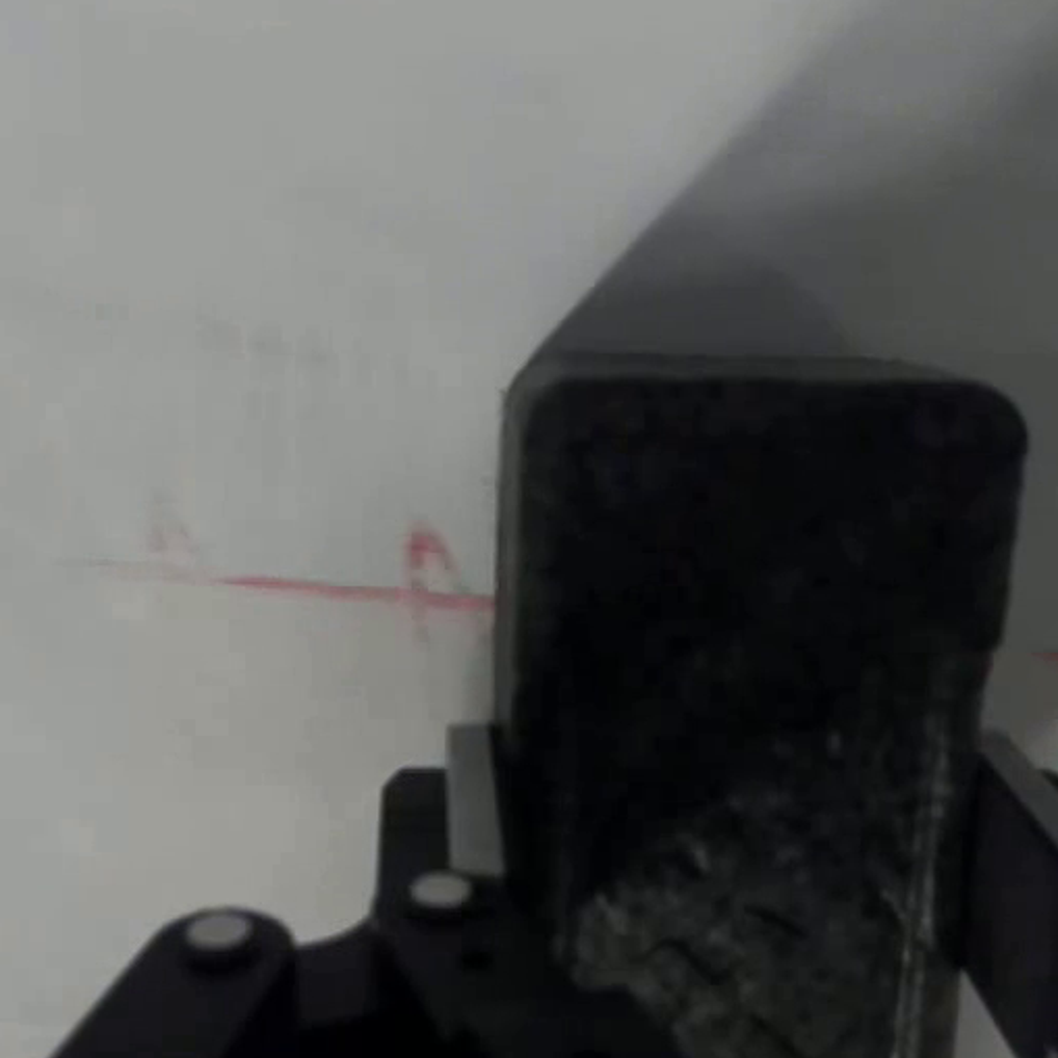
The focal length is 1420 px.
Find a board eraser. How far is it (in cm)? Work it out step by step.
Position in the image: (753, 504)
Edges: (498, 705), (973, 758)
Span in pixels = √((973 − 498)² + (758 − 705)²) = 478 px
True span ≈ 4.9 cm
Distance = focal length × true span / span in pixels = 1420 × 4.9 / 478 = 14.6 cm
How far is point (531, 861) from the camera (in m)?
0.149
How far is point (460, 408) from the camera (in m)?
0.166
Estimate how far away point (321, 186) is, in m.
0.157
